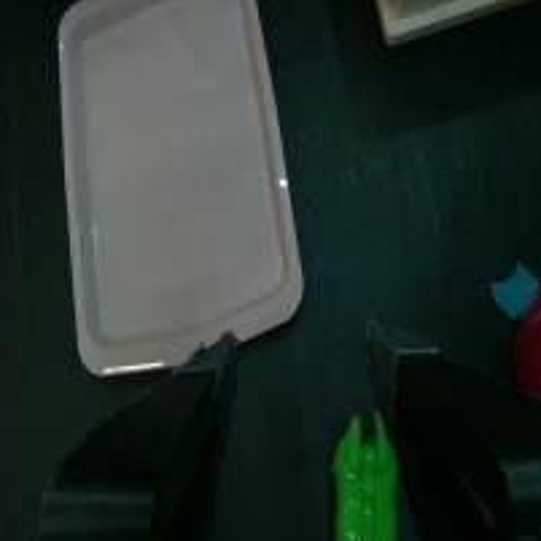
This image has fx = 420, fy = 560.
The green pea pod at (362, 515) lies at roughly 222 mm from the camera.
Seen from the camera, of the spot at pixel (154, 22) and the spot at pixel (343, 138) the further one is the spot at pixel (154, 22).
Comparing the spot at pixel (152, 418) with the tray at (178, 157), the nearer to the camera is the spot at pixel (152, 418).
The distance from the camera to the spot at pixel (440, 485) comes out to 104 mm.
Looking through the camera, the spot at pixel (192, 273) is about 295 mm away.
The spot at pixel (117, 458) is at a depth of 80 mm.
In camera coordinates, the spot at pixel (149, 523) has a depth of 72 mm.
